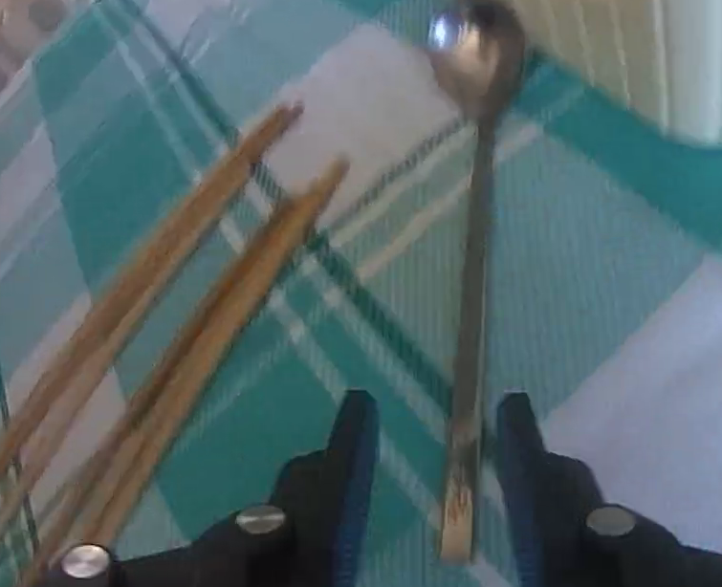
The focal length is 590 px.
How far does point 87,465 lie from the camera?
0.203m

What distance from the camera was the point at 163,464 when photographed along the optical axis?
18.9 cm

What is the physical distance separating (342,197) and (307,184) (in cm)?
1.8

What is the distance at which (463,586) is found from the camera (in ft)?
0.438

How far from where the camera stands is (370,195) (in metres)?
0.192

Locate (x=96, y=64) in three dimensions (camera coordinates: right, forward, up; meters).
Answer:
(-0.178, 0.337, 0.145)

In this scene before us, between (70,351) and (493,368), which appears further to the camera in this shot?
(70,351)

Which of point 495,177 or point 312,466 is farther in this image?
point 495,177

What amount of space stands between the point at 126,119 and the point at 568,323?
0.812ft

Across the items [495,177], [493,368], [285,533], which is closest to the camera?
[285,533]

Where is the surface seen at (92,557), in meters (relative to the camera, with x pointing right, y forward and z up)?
(-0.039, 0.071, -0.037)

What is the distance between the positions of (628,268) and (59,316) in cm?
23.6

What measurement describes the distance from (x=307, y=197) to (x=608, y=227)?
0.101 meters

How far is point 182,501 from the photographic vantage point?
18.0 centimetres

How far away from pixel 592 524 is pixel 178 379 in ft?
0.507

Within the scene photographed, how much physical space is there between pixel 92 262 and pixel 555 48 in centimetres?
21.2

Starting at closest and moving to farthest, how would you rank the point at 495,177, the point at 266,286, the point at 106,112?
the point at 495,177 → the point at 266,286 → the point at 106,112

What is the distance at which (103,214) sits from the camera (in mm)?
260

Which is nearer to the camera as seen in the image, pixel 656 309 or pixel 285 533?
pixel 285 533

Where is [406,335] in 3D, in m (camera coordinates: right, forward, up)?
(0.013, 0.167, -0.012)

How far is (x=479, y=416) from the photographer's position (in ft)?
0.484

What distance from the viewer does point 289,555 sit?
0.077 m

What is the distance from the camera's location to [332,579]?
7.4 centimetres
